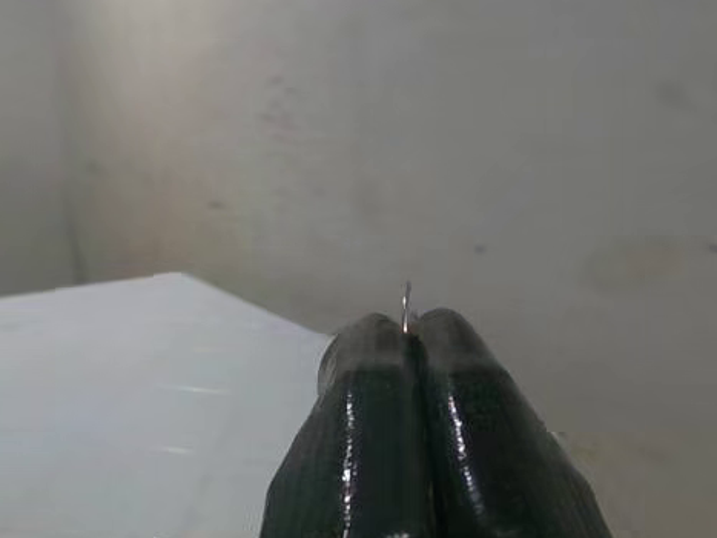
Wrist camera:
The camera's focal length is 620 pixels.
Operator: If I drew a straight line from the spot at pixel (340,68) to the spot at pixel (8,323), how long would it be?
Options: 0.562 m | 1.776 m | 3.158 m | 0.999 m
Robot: 0.562 m
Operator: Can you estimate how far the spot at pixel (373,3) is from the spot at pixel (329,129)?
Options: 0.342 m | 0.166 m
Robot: 0.166 m
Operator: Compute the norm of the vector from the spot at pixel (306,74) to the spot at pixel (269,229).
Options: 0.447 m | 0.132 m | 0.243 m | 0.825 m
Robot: 0.243 m
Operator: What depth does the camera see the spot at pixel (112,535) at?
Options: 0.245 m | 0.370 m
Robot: 0.370 m
